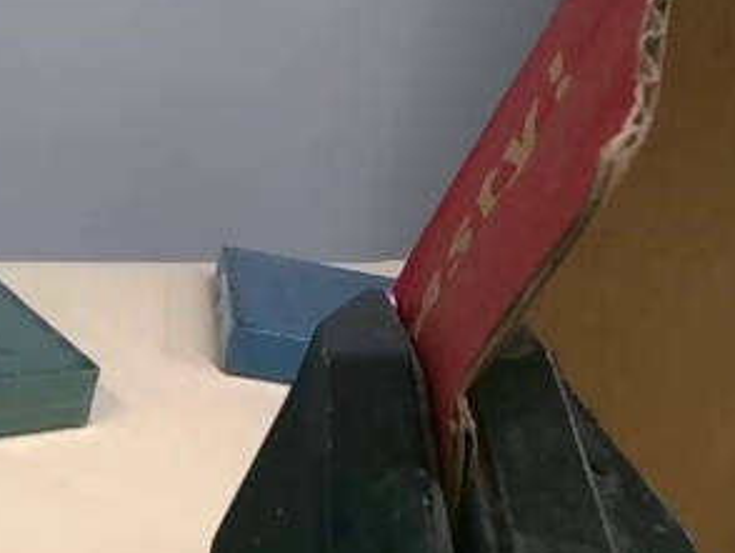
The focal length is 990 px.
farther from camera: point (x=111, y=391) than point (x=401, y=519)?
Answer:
Yes.
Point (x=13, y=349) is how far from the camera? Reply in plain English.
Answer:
About 18.0 inches.
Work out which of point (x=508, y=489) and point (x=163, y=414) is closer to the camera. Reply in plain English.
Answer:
That would be point (x=508, y=489).
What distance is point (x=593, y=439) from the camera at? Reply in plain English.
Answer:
About 2.7 inches from the camera.
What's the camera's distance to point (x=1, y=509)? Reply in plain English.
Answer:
Roughly 15.1 inches from the viewpoint.
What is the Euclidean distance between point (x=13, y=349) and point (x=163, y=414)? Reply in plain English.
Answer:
Roughly 3.3 inches in a straight line.
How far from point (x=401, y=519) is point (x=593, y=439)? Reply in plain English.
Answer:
Roughly 0.6 inches in a straight line.
